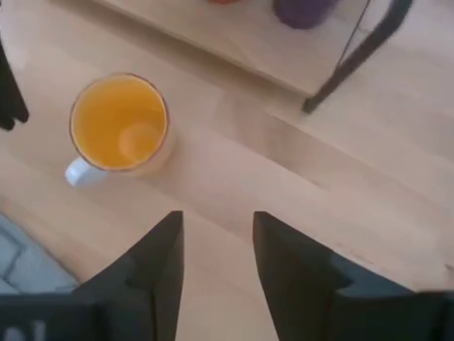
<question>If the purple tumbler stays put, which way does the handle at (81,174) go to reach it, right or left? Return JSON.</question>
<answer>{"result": "right"}</answer>
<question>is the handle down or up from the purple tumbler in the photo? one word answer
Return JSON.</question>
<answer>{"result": "down"}</answer>
